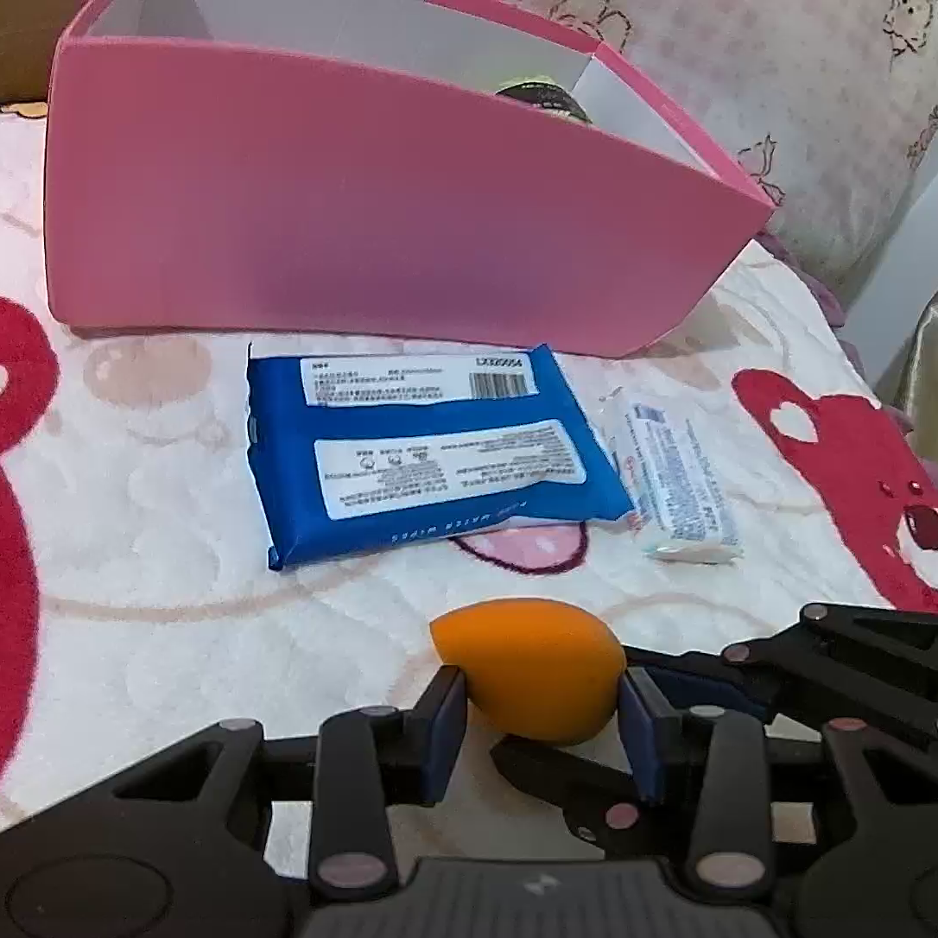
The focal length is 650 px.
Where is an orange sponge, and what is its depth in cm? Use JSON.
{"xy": [541, 664], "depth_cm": 15.4}
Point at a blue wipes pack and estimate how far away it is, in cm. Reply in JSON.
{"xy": [369, 450], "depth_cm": 20.6}
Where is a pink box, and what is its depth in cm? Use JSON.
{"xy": [288, 165], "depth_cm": 16.6}
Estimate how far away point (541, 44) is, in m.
0.322
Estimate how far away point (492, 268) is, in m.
0.239
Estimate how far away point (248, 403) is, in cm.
20.9
